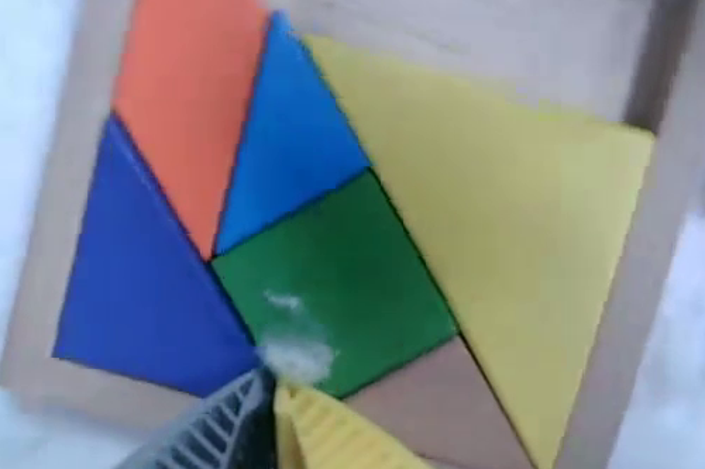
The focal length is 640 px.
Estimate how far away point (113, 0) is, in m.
0.14
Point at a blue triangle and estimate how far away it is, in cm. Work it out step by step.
Position in the image: (299, 152)
Opposite edges: (244, 132), (368, 163)
Size in the image = √((368 − 244)² + (163 − 132)²) = 128 px
True size ≈ 2.9 cm
Depth = focal length × true size / size in the image = 640 × 2.9 / 128 = 14.5 cm
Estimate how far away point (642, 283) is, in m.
0.14
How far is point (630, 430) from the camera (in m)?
0.15
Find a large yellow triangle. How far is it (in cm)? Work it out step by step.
Position in the image: (512, 193)
Opposite edges: (425, 259), (652, 137)
Size in the image = √((652 − 425)² + (259 − 137)²) = 258 px
True size ≈ 5.5 cm
Depth = focal length × true size / size in the image = 640 × 5.5 / 258 = 13.6 cm
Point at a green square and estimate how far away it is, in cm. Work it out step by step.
Position in the image: (336, 278)
Opposite edges: (257, 342), (416, 250)
Size in the image = √((416 − 257)² + (342 − 250)²) = 184 px
True size ≈ 4.2 cm
Depth = focal length × true size / size in the image = 640 × 4.2 / 184 = 14.6 cm
